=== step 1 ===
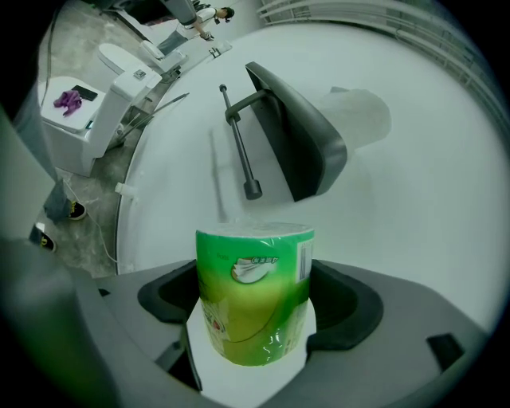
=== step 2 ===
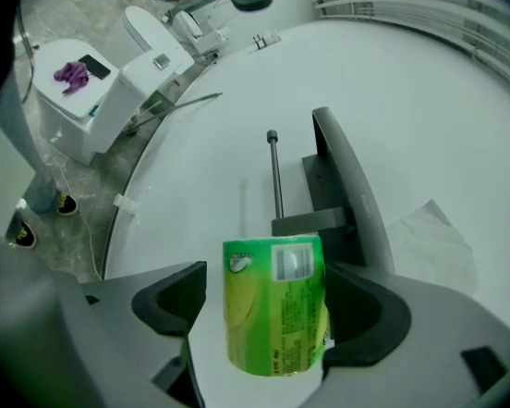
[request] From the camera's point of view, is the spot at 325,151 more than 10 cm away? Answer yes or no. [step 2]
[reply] yes
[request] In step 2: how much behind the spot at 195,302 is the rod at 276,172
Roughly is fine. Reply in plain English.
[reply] The depth of the rod at 276,172 exceeds that of the spot at 195,302 by 9 cm.
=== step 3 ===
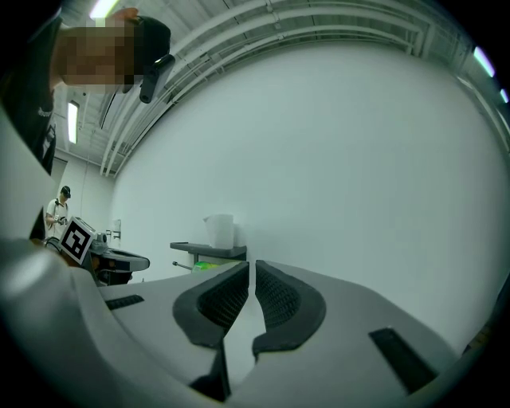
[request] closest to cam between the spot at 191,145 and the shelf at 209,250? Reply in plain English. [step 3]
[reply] Between the shelf at 209,250 and the spot at 191,145, the nearer to the camera turns out to be the shelf at 209,250.
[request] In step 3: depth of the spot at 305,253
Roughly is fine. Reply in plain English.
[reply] Looking through the camera, the spot at 305,253 is about 30 cm away.
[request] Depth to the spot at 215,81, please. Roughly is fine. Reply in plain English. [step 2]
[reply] The depth at the spot at 215,81 is 83 cm.
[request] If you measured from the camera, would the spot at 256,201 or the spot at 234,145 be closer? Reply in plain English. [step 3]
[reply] In the depth comparison of the spot at 256,201 and the spot at 234,145, the closer one is the spot at 256,201.
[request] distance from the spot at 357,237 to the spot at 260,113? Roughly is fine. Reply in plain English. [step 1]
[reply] In the real scene, the spot at 357,237 and the spot at 260,113 are separated by 29 cm, point to point.
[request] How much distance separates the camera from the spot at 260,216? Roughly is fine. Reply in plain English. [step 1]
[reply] Seen from the camera, the spot at 260,216 lies at a depth of 18 cm.
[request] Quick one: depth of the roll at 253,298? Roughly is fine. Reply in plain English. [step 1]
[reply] The distance from the camera to the roll at 253,298 is 5 cm.
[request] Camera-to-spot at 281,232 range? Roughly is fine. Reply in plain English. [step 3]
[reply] The spot at 281,232 has a depth from the camera of 34 cm.
